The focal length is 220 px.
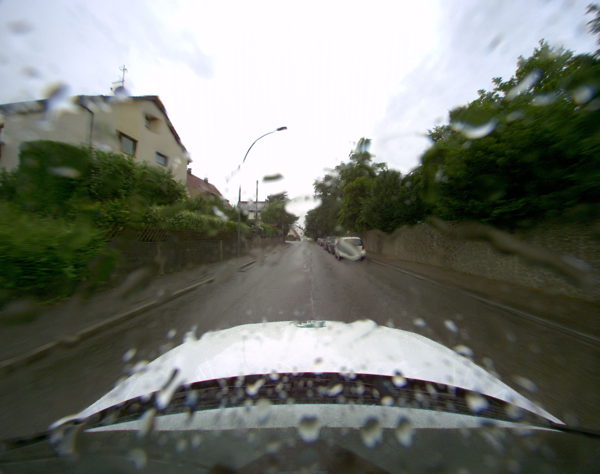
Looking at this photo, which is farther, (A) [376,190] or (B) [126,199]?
(A) [376,190]

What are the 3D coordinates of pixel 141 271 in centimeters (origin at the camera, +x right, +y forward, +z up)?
(-550, 757, -119)

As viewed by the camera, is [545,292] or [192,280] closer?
[545,292]

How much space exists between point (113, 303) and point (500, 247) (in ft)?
36.7

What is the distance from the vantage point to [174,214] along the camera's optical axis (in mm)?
9941

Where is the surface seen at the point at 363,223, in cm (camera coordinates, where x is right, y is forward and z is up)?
(792, 2987, 156)

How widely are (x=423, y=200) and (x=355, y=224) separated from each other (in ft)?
49.9

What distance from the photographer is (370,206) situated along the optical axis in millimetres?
17000

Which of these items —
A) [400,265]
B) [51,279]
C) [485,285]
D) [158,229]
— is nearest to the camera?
[51,279]

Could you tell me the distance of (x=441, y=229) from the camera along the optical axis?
1097cm

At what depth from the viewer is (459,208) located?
25.1 ft

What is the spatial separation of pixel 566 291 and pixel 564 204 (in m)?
2.12

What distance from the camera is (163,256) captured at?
8835 millimetres

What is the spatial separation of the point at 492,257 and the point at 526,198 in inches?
83.6

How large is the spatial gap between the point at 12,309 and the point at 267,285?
17.0ft

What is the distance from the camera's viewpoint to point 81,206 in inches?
276

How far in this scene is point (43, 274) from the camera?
4.91 m

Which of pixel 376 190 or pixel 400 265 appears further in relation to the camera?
pixel 376 190

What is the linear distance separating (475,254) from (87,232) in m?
12.7

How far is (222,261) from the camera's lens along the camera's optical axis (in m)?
13.6

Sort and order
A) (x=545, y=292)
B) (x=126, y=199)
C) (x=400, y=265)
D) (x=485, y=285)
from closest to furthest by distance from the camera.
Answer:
(x=545, y=292) → (x=485, y=285) → (x=126, y=199) → (x=400, y=265)

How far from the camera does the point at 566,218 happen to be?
5.65m

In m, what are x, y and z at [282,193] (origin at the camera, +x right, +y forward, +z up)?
(-7.35, 76.97, 14.23)
